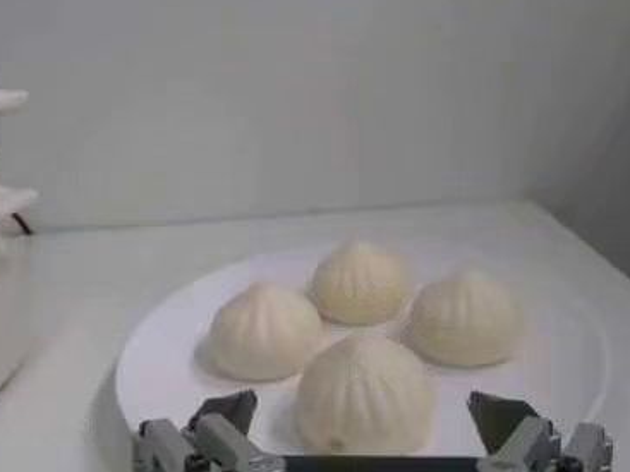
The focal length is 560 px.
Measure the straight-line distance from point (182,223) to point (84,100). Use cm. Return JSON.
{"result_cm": 17.2}
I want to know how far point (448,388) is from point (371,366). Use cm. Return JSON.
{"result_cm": 9.0}
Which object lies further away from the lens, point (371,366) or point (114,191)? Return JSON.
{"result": "point (114,191)"}
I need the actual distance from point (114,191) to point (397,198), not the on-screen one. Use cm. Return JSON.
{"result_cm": 33.4}
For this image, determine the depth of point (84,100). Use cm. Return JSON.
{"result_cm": 63.7}
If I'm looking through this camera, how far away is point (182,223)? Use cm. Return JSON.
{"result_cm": 69.1}
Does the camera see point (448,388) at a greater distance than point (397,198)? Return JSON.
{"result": false}
